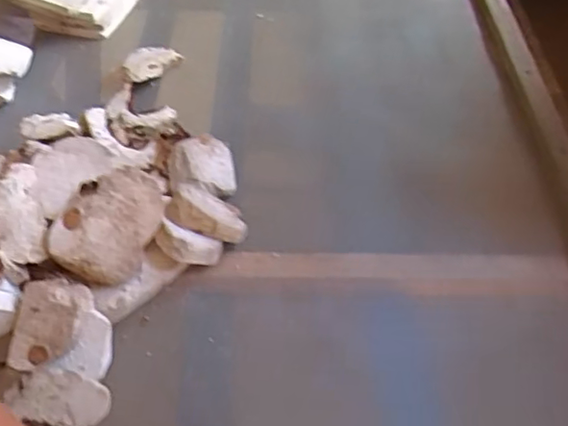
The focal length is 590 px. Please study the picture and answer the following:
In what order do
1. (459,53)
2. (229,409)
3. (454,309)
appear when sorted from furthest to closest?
(459,53), (454,309), (229,409)

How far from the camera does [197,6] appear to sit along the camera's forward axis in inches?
29.34

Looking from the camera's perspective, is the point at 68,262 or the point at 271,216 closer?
the point at 68,262

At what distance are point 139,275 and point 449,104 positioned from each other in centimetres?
36.0

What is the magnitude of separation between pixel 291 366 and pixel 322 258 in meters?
0.09

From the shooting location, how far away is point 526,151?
554 millimetres

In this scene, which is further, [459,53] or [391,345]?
[459,53]

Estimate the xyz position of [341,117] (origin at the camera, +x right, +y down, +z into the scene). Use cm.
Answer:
(6.0, -9.9, 61.2)

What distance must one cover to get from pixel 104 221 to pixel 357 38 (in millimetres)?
398

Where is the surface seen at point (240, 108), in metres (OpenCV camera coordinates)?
(-0.045, -0.109, 0.615)

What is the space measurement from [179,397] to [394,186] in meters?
0.31

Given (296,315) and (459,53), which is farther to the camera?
(459,53)

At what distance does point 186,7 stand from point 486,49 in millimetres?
369

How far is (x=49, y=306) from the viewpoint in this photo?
1.238 feet

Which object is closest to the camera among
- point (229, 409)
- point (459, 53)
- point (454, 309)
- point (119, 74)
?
point (229, 409)

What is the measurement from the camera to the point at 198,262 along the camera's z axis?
1.391 feet

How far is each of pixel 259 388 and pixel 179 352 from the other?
6.0 cm

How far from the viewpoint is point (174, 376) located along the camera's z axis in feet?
1.32

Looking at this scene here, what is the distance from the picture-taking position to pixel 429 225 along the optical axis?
59.5 centimetres

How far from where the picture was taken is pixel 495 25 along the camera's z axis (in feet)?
2.17

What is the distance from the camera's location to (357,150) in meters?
0.61

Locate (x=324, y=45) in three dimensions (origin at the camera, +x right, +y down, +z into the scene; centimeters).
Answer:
(4.6, -18.9, 66.8)

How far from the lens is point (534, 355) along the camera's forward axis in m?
0.41
